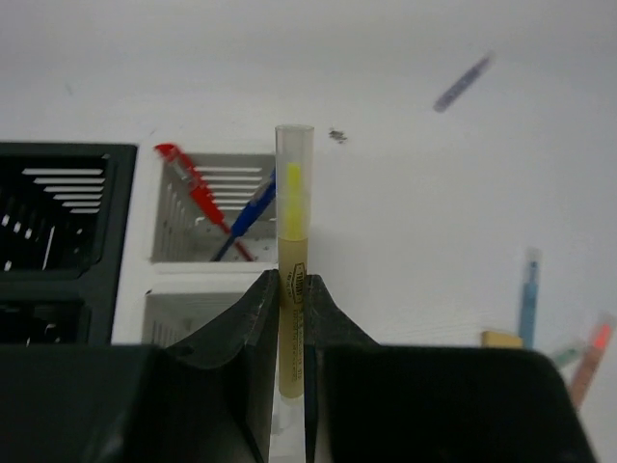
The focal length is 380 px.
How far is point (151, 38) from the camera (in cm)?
43.8
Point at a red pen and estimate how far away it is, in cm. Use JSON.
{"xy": [170, 151], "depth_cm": 23.6}
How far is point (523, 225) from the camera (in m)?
0.389
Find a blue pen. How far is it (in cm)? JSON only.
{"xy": [264, 195], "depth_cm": 23.5}
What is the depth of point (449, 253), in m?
0.372
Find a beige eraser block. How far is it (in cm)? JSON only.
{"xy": [492, 338], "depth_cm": 33.6}
